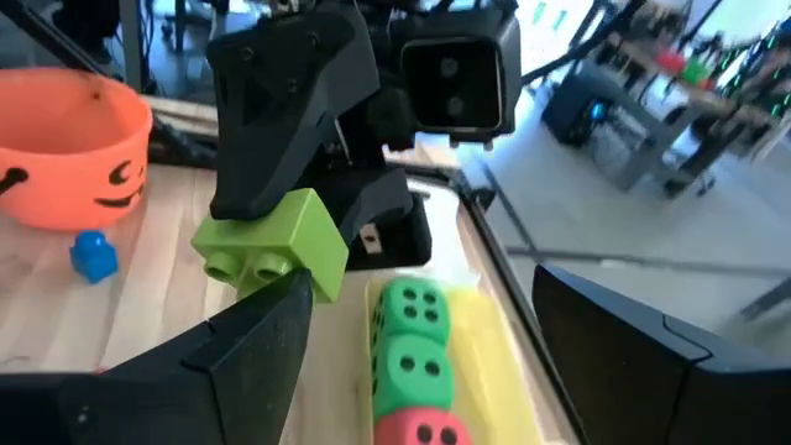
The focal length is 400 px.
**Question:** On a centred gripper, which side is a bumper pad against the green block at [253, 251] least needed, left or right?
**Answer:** right

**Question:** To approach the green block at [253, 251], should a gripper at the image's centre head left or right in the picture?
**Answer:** left

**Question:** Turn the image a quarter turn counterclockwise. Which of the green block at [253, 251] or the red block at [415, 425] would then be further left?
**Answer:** the green block

